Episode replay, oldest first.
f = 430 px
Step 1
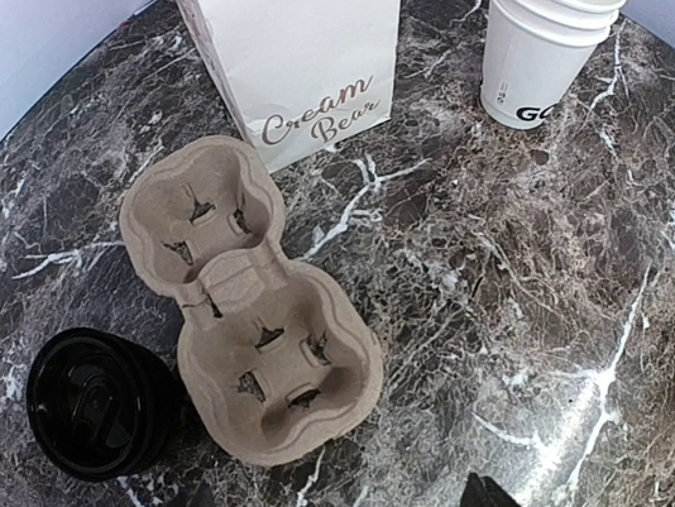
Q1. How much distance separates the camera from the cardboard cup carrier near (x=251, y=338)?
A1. about 268 millimeters

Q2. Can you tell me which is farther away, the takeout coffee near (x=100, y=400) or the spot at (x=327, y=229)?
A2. the spot at (x=327, y=229)

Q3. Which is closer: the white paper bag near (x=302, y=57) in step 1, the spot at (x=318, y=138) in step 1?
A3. the white paper bag near (x=302, y=57) in step 1

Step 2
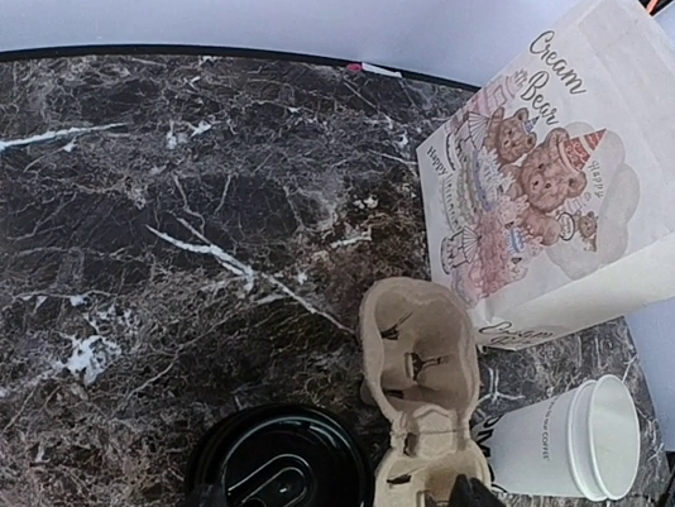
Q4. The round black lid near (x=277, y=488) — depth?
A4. about 194 millimeters

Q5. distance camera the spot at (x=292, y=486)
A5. about 198 millimeters

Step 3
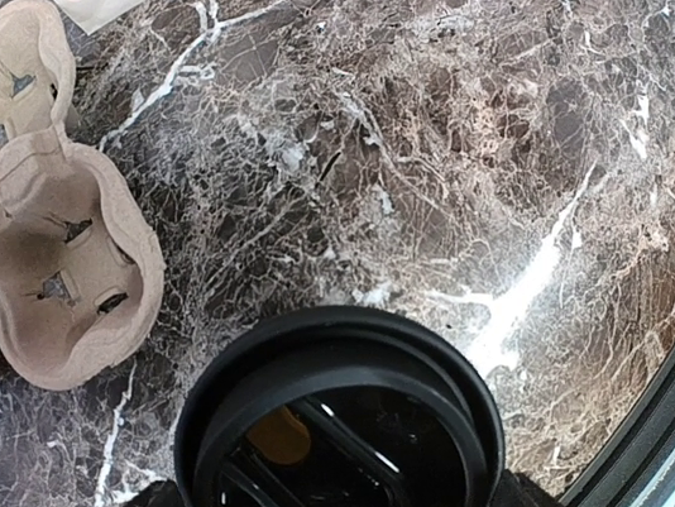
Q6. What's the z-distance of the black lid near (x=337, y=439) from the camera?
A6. about 90 millimeters

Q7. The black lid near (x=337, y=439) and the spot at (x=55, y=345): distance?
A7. about 177 millimeters

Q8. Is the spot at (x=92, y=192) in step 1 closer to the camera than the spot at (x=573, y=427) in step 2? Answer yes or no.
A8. no

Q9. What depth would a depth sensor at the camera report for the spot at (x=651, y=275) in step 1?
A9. about 275 millimeters

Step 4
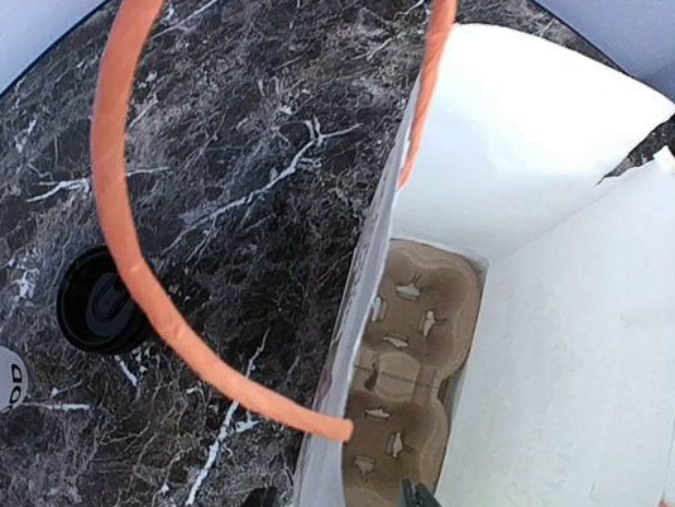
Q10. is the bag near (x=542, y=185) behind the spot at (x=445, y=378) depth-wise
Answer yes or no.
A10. no

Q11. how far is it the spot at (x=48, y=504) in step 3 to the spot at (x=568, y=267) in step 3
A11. about 353 millimeters

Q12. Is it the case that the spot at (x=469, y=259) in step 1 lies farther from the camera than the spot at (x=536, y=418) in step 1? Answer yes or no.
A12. yes

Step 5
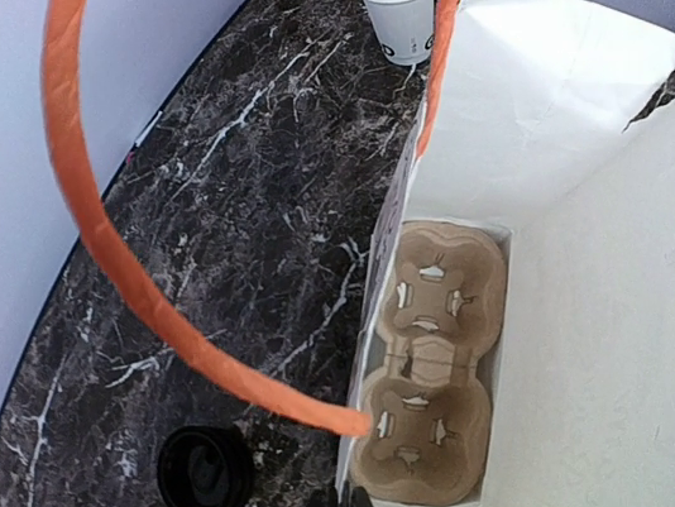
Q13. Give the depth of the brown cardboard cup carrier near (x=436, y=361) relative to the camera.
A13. about 267 millimeters

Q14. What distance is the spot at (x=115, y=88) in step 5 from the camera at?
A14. about 525 millimeters

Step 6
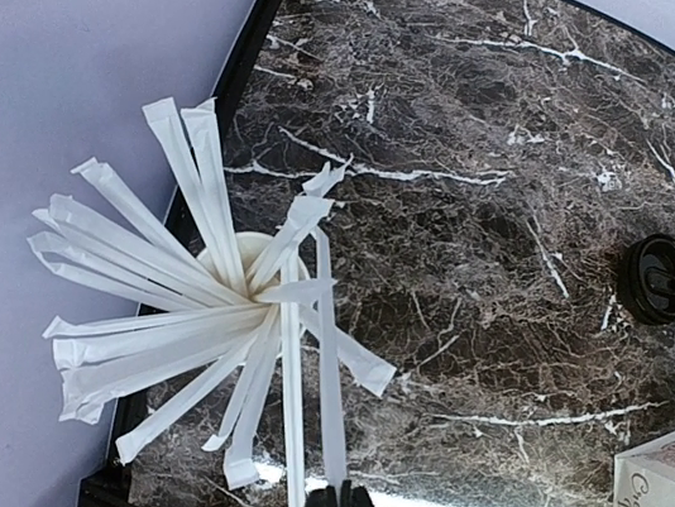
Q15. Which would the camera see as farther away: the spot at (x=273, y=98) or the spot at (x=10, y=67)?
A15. the spot at (x=273, y=98)

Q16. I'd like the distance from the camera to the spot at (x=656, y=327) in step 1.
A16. about 261 millimeters

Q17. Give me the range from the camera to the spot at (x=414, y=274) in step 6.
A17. about 392 millimeters

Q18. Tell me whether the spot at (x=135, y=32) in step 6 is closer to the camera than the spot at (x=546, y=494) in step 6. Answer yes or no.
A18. yes

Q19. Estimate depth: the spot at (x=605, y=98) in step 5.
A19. about 149 millimeters

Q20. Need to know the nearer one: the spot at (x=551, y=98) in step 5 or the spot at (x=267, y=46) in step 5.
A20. the spot at (x=551, y=98) in step 5

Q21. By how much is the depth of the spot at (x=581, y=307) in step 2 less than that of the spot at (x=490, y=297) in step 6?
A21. 97 millimeters

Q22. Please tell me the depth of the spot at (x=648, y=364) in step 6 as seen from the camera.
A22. about 373 millimeters

